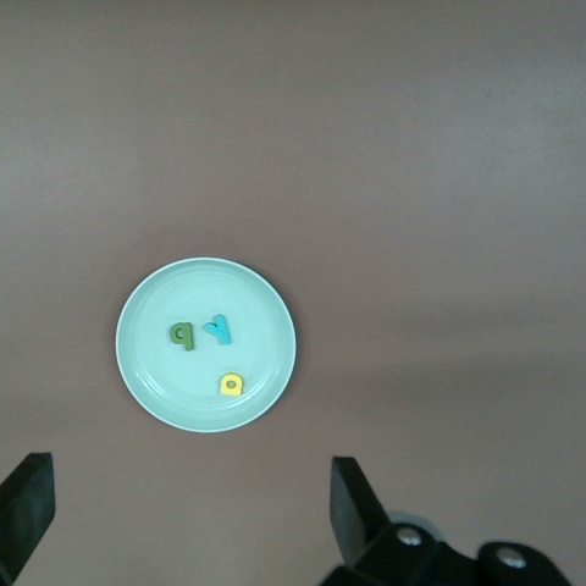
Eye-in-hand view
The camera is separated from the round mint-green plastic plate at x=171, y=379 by 550 mm.
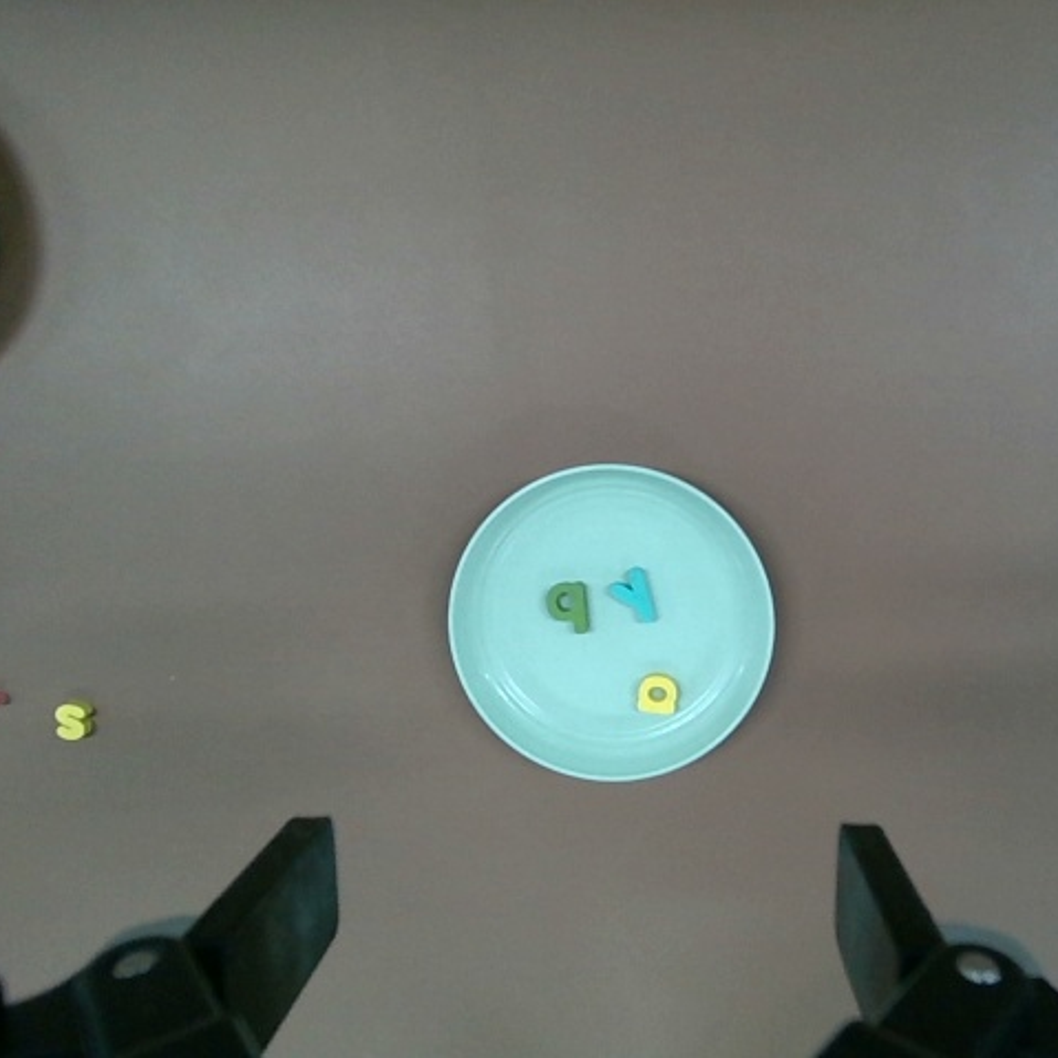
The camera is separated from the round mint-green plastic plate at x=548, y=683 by 550 mm.
